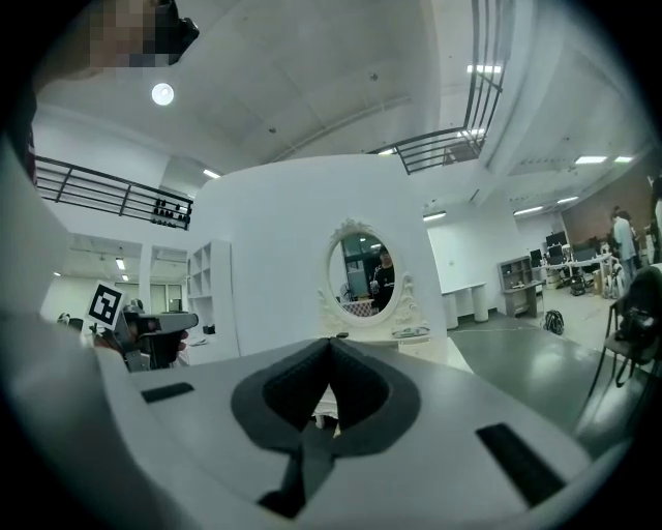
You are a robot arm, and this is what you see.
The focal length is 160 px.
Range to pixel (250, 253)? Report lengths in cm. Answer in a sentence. The camera sees pixel (250, 253) at a depth of 153.9 cm.
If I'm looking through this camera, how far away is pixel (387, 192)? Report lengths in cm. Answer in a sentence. The distance from the camera to pixel (387, 192) is 97.3 cm.
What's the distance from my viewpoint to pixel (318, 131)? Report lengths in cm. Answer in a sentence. In this image, the depth of pixel (318, 131) is roughly 391.2 cm.
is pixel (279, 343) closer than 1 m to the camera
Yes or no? No.
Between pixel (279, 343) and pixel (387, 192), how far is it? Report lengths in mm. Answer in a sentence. In the real scene, pixel (387, 192) and pixel (279, 343) are separated by 1471 mm, point to point.
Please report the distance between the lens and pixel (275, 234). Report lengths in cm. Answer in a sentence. From the viewpoint of this photo, pixel (275, 234) is 137.5 cm away.
